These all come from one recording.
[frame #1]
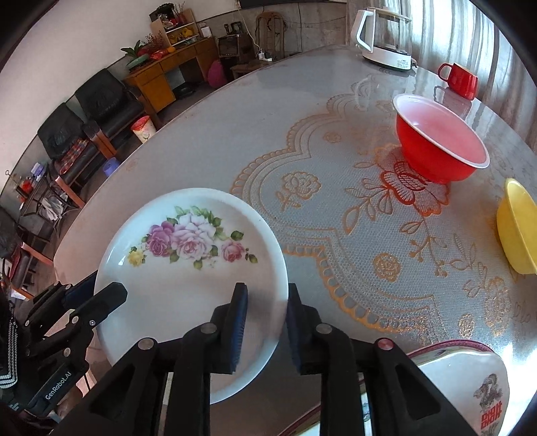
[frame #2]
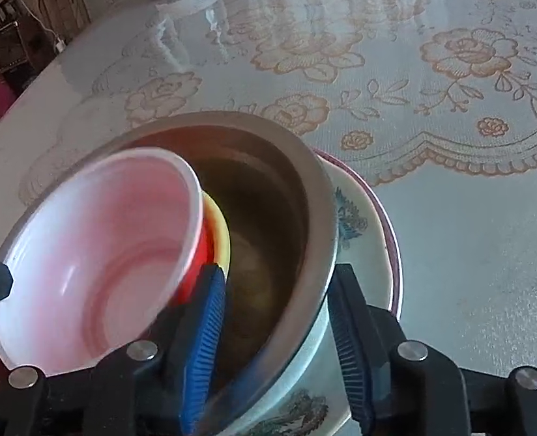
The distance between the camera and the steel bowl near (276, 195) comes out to 177 millimeters.
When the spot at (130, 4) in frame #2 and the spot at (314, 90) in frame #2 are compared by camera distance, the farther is the spot at (130, 4) in frame #2.
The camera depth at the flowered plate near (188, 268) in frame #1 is 148 millimeters.
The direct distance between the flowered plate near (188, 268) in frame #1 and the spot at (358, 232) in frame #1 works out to 130 millimeters.
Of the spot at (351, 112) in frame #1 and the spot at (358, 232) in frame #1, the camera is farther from the spot at (351, 112) in frame #1.
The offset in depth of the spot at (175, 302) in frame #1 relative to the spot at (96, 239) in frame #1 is -51 millimeters.
